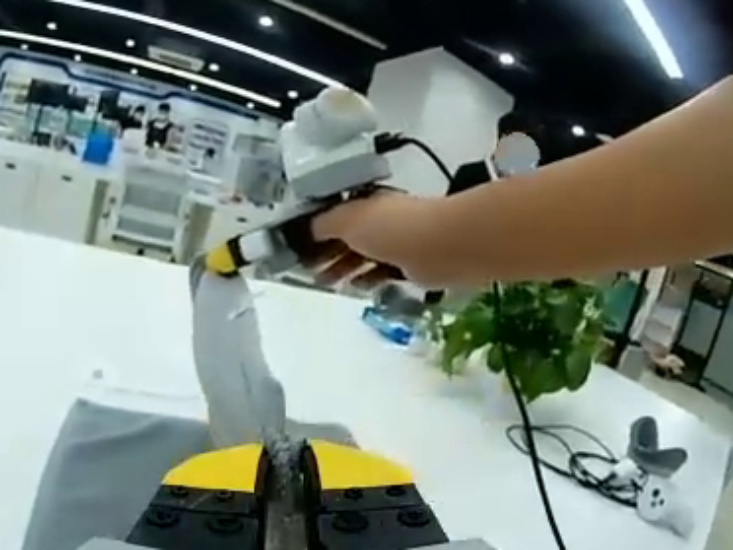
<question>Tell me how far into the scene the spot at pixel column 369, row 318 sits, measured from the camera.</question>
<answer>roughly 3.6 feet</answer>
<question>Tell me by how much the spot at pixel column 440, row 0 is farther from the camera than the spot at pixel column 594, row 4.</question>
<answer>roughly 2.1 feet</answer>
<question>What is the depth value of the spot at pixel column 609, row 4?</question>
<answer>roughly 6.8 feet</answer>
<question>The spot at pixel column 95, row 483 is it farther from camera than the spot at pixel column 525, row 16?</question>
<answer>no</answer>
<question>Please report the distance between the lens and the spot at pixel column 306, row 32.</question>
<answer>roughly 13.5 feet</answer>
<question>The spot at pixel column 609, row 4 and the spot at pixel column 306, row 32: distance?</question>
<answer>roughly 10.7 feet</answer>
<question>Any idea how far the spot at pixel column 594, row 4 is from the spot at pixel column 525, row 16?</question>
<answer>roughly 2.0 feet</answer>
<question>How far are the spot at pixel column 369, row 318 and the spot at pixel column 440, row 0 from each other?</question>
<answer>roughly 9.6 feet</answer>
